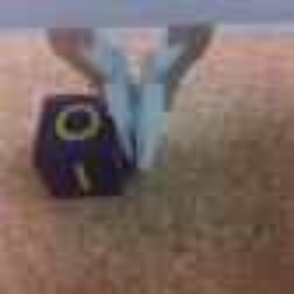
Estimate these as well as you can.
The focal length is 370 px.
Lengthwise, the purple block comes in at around 4.8 cm.
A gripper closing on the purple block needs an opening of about 3.3 cm.
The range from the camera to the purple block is 15.1 cm.
